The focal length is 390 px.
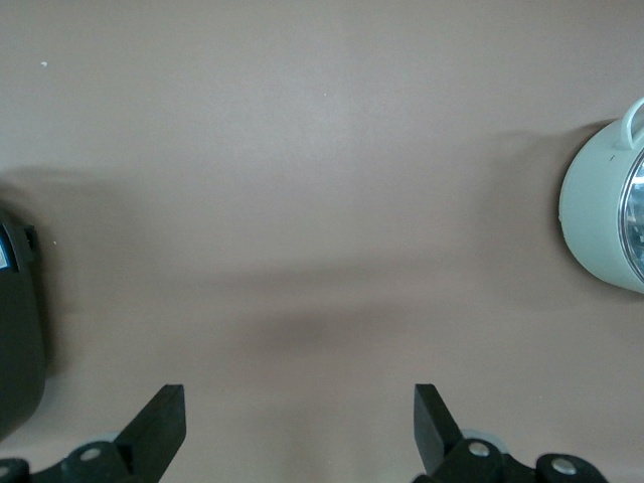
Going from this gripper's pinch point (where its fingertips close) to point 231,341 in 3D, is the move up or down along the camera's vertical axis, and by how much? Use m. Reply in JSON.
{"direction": "down", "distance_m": 0.083}

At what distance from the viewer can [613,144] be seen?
47.3cm

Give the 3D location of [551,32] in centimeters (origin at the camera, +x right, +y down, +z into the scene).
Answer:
(30.9, -29.1, 52.7)

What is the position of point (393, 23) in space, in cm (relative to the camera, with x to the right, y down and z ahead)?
(9.3, -29.9, 52.1)

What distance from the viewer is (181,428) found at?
15.6cm

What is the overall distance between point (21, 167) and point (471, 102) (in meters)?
0.636

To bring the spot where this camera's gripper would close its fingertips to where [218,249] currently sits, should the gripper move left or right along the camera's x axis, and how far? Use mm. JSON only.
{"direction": "left", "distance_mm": 144}

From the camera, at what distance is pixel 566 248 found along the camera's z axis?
0.576 meters

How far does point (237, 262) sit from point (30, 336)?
289 millimetres

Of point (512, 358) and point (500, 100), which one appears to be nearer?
point (500, 100)

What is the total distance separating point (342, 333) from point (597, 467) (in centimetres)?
48.2

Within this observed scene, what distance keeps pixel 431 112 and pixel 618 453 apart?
628 mm

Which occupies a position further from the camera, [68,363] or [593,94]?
[68,363]

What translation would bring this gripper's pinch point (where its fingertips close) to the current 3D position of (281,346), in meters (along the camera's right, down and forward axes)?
(-0.056, 0.091, 0.429)

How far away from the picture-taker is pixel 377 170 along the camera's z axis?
0.552 m

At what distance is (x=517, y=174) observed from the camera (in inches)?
21.95

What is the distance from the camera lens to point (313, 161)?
0.548m

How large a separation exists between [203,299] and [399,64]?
434mm

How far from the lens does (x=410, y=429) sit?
0.620 m

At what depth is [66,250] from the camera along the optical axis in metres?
0.562

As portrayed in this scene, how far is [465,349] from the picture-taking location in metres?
0.600

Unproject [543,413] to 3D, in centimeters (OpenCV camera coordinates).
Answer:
(35.1, 26.8, 62.0)

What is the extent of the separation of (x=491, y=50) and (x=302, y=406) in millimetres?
587

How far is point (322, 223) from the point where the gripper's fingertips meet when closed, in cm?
41.0

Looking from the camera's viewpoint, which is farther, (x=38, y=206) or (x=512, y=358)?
(x=512, y=358)
